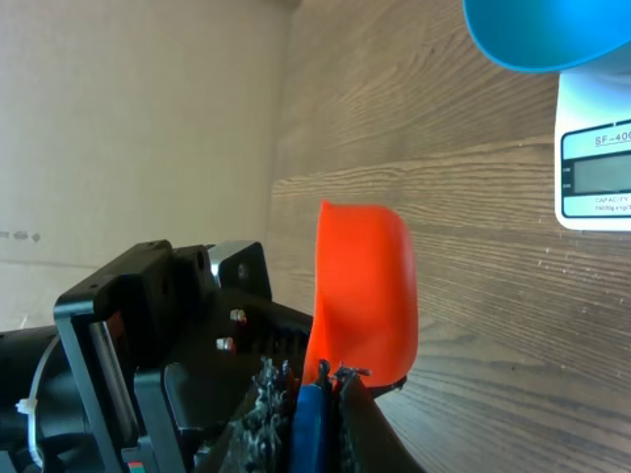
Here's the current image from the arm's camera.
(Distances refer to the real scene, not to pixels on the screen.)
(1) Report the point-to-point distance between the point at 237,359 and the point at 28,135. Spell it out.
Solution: eighty centimetres
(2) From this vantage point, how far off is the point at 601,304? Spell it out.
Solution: twenty-seven centimetres
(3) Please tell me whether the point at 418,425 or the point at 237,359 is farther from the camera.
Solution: the point at 418,425
